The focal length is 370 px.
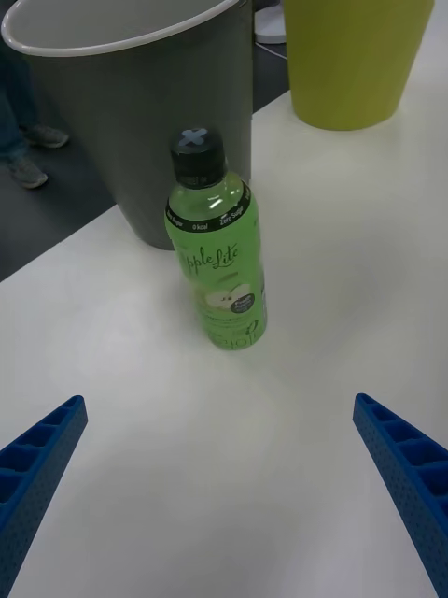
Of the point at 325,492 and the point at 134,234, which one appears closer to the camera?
the point at 325,492

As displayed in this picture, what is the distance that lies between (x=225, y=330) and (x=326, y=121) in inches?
14.50

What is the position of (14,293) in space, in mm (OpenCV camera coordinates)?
(-251, -9, 439)

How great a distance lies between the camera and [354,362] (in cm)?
32.9

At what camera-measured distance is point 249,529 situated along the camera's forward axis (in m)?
0.27

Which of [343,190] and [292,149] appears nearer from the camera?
[343,190]

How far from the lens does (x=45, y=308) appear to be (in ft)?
1.37

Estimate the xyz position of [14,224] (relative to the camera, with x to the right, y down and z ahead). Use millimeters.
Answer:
(-931, -341, 1629)

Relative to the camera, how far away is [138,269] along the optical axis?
43.0cm

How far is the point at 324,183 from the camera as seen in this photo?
462mm

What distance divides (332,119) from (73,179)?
1.56 metres

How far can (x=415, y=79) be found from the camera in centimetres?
56.0

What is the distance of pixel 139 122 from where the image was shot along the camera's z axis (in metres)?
0.29

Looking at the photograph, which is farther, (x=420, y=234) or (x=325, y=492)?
(x=420, y=234)

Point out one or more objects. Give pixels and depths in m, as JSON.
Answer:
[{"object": "gray bin", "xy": [131, 122], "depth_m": 0.288}, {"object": "bottle", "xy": [217, 272], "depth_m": 0.251}]

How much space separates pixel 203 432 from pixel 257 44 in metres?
2.61

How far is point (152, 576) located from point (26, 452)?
213 mm

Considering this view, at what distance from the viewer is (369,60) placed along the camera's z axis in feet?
1.42
